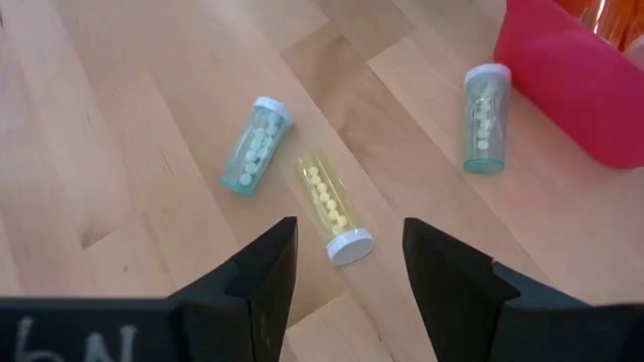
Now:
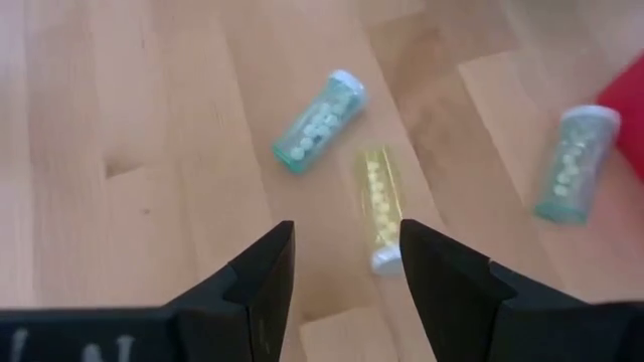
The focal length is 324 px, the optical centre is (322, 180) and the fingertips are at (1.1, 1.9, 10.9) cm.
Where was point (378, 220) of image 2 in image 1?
[329, 216]
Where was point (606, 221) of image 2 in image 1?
[529, 160]
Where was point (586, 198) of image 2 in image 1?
[499, 146]
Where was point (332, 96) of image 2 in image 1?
[261, 120]
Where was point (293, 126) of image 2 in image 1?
[232, 156]
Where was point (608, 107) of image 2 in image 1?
[494, 62]
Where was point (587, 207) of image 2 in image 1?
[502, 154]
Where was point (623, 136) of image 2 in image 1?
[520, 82]
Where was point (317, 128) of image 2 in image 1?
[257, 151]
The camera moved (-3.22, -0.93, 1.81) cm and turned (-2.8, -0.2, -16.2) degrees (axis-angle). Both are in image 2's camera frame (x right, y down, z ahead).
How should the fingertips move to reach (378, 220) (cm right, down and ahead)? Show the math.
Match in image 1: (329, 216)
Lens distortion: small
With the camera's turn undone = (329, 216) rotated by (2.8, 0.2, 16.2) degrees = (322, 201)
Shift in x = 322 − 378 = -56 px
Pixels from centre = 322 − 322 = 0 px
Depth = (focal length × move right − pixels from centre × move ahead) ÷ shift = (324 × (-3.22) − 0 × 1.81) ÷ (-56) = (-1043.28 − 0) ÷ (-56) = -1043.28 ÷ (-56) = 18.6 cm
Right of the camera = (x − centre x) × depth ÷ focal length = (378 − 322) × 18.6 ÷ 324 = 3.2 cm
Down from the camera = (y − centre y) × depth ÷ focal length = (220 − 180) × 18.6 ÷ 324 = 2.3 cm
Offset = (right, down, depth) − fingertips = (3.2, 2.3, 18.6) − (1.1, 1.9, 10.9) = (2.1, 0.4, 7.7) cm
Would closing now pinch that exact spot? no
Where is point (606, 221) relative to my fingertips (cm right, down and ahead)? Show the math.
Match in image 1: (529, 160)
Lens distortion: small
With the camera's turn undone = (529, 160) rotated by (2.8, 0.2, 16.2) degrees = (530, 203)
Shift in x = 530 − 606 = -76 px
Pixels from centre = 530 − 322 = 208 px
Depth = (focal length × move right − pixels from centre × move ahead) ÷ shift = (324 × (-3.22) − 208 × 1.81) ÷ (-76) = (-1043.28 − 376.48) ÷ (-76) = -1419.76 ÷ (-76) = 18.7 cm
Right of the camera ≈ 16.7 cm
Down from the camera ≈ 2.4 cm
Offset = (right, down, depth) − fingertips = (16.7, 2.4, 18.7) − (1.1, 1.9, 10.9) = (15.6, 0.5, 7.8) cm
Would closing now pinch that exact spot? no
